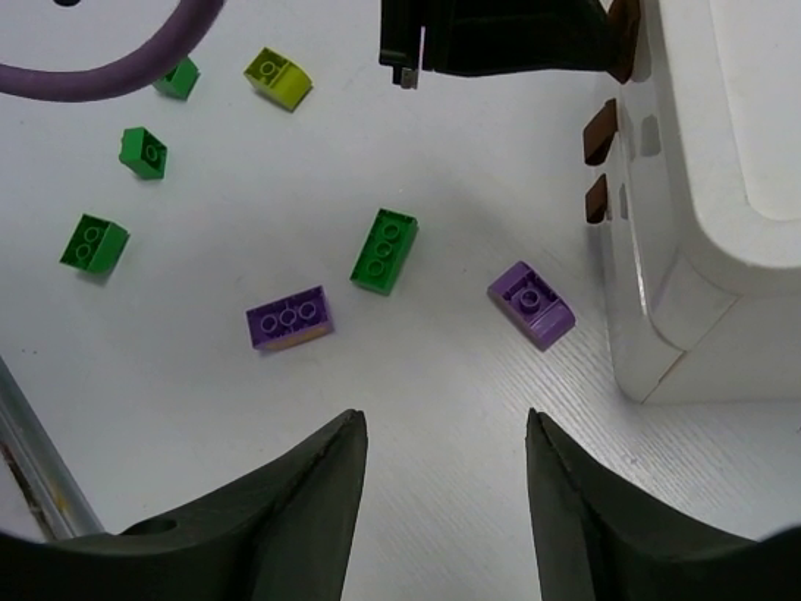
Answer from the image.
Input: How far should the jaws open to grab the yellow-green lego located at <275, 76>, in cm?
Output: 4 cm.
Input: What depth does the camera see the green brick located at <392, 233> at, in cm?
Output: 46 cm.
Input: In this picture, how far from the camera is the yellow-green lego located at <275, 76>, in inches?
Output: 19 in.
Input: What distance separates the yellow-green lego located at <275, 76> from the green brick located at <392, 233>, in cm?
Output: 18 cm.
